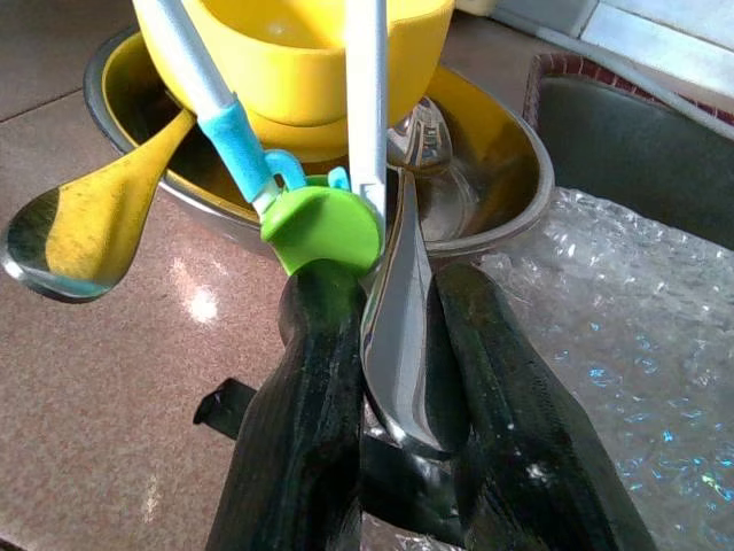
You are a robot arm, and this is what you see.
**Question:** Is a metal spoon visible? Answer yes or no.
**Answer:** Yes

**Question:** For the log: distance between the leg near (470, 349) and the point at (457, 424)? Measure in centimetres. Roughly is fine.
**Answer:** I can't spot any leg.

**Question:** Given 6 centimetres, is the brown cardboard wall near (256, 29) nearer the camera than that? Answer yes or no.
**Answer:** I don't see any brown cardboard wall in this image.

